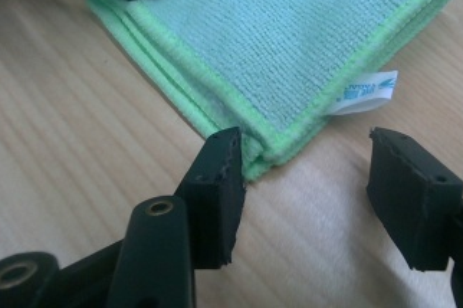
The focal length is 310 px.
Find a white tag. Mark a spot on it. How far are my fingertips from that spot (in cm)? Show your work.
Where the fingertips would meet: pixel (304, 153), depth: about 11.2 cm
White tag: pixel (368, 94), depth: about 10.7 cm
Forward = object depth - fingertip depth = 10.7 - 11.2 = -0.5 cm
Right of the fingertips: about 2.2 cm
Down from the fingertips: about -2.1 cm
Straight-line distance = sqrt(forward^2 + right^2 + down^2) = sqrt((-0.5)^2 + 2.2^2 + (-2.1)^2) = 3.1 cm
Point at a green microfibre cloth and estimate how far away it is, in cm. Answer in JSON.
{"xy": [252, 39], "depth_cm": 11.6}
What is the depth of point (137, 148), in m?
0.118
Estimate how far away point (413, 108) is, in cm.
12.4
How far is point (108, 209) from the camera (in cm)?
10.7
